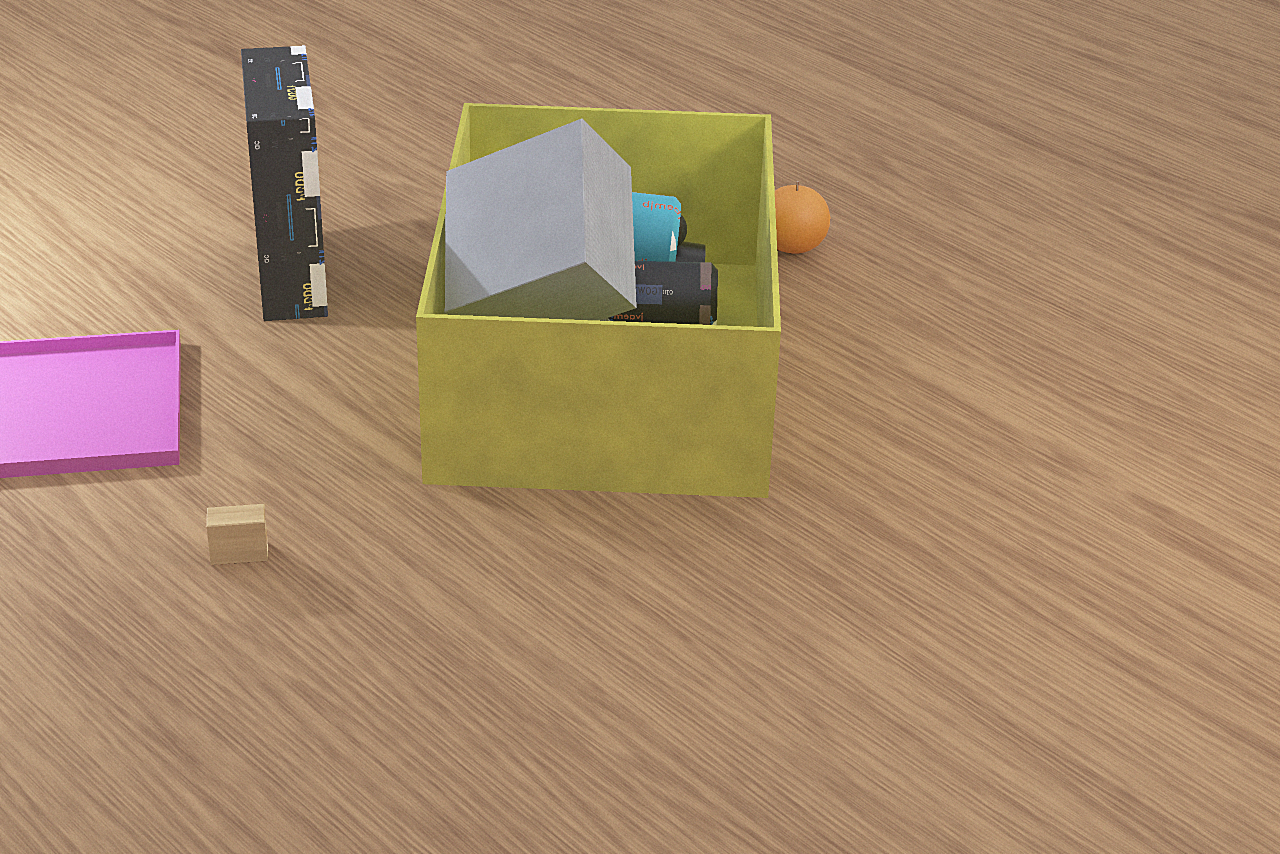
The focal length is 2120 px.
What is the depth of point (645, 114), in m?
2.07
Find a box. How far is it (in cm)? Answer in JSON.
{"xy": [285, 182], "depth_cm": 197.2}
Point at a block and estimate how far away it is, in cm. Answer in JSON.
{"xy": [237, 534], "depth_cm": 172.5}
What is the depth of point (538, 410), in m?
1.79
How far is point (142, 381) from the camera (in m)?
1.95
